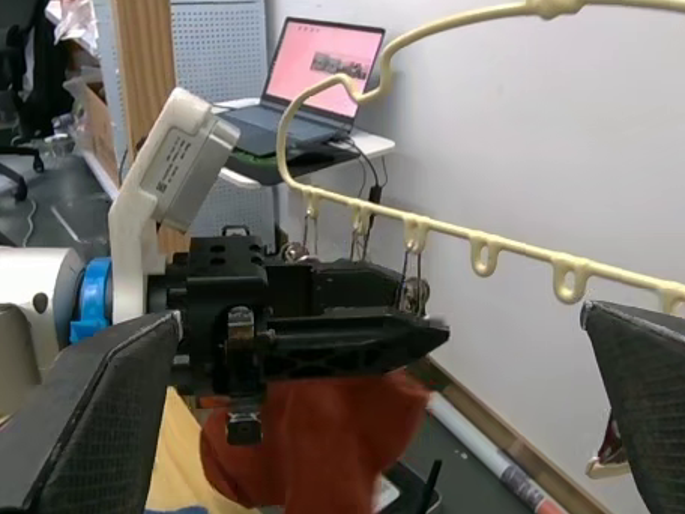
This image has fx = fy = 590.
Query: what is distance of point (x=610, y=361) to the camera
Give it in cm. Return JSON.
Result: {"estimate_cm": 9.9}
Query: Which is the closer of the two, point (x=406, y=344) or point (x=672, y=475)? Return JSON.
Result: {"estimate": "point (x=672, y=475)"}
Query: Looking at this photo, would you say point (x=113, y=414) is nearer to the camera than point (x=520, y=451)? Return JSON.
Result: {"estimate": true}
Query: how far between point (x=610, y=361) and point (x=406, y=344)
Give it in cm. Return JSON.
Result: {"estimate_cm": 10.8}
